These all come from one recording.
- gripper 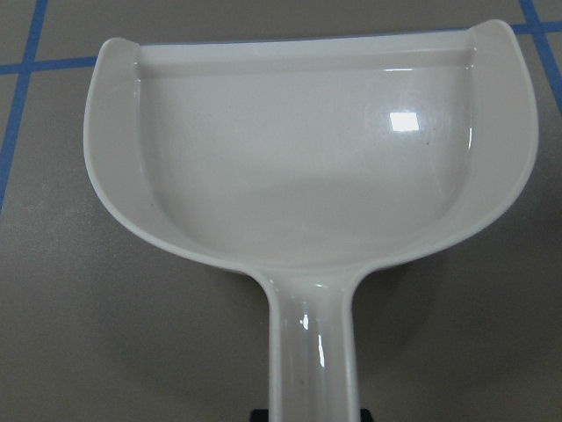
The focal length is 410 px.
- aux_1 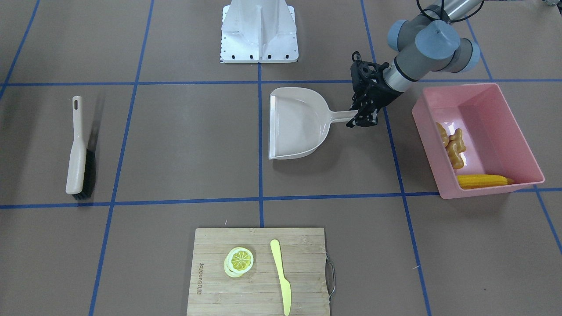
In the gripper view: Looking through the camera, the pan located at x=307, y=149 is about 9.8 inches away.
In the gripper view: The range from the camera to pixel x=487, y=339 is 8.8 inches.
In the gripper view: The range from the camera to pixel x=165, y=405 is 8.7 inches.
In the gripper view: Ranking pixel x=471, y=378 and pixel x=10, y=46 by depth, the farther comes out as pixel x=10, y=46.
